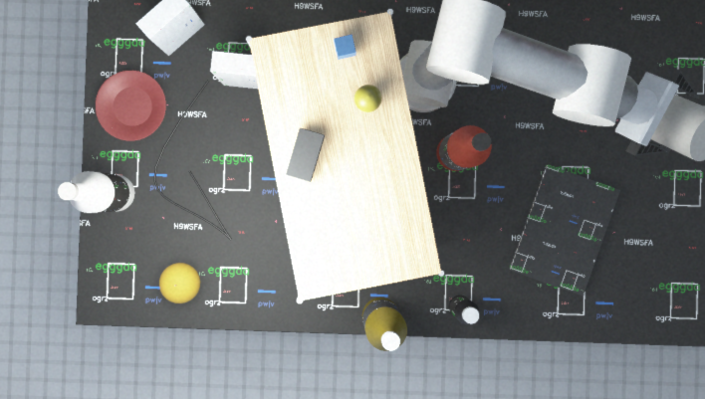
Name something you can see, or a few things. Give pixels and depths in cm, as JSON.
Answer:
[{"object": "bottle", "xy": [383, 324], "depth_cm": 139.9}, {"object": "box", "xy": [170, 23], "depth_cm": 146.3}, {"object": "book", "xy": [565, 230], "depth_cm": 162.4}]

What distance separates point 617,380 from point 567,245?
889mm

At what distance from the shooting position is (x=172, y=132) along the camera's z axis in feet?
5.302

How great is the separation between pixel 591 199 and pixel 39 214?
1.552 metres

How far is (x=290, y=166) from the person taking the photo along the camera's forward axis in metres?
1.116

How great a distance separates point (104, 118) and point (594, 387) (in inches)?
62.26

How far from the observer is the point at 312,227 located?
3.743 ft

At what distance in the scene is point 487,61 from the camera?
3.828ft

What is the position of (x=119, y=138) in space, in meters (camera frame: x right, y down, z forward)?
(-0.475, -0.124, 1.599)

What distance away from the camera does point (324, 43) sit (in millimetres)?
1142

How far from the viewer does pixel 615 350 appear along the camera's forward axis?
2323mm

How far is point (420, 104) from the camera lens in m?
1.597

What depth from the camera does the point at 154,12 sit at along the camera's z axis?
1.448 meters

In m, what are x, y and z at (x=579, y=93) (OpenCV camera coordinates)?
(0.345, -0.163, 1.212)

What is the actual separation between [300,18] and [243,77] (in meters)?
0.229
